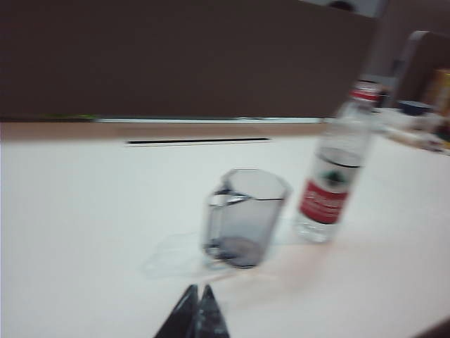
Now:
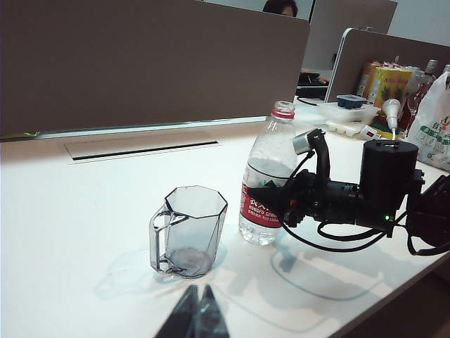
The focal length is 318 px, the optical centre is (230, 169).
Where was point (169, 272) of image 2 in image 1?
[219, 258]
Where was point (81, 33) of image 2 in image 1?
[146, 21]
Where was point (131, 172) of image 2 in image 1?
[182, 159]
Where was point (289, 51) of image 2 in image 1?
[350, 50]
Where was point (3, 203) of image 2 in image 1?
[61, 176]
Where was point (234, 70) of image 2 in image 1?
[291, 67]
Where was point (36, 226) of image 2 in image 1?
[90, 200]
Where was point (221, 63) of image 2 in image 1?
[278, 58]
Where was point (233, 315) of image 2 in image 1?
[285, 312]
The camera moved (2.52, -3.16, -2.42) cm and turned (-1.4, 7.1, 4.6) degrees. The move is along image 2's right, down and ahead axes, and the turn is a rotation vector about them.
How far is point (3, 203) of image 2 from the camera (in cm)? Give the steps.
Match in image 1: (61, 176)
Lens distortion: small
Without the rotation = (61, 176) rotated by (1.4, -7.1, -4.6) degrees = (8, 185)
Shift in y = 185 − 203 = -18 px
Pixels from centre = 185 − 169 = 16 px
Depth = (focal length × move down − pixels from centre × move ahead) / shift = (318 × (-3.16) − 16 × (-2.42)) / (-18) = (-1004.88 − (-38.72)) / (-18) = -966.16 / (-18) = 53.7 cm
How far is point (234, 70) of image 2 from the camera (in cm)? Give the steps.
Match in image 1: (291, 67)
Lens distortion: small
Without the rotation = (291, 67) rotated by (1.4, -7.1, -4.6) degrees = (243, 57)
Shift in y = 57 − 70 = -13 px
Pixels from centre = 57 − 169 = -112 px
Depth = (focal length × move down − pixels from centre × move ahead) / shift = (318 × (-3.16) − (-112) × (-2.42)) / (-13) = (-1004.88 − 271.04) / (-13) = -1275.92 / (-13) = 98.1 cm
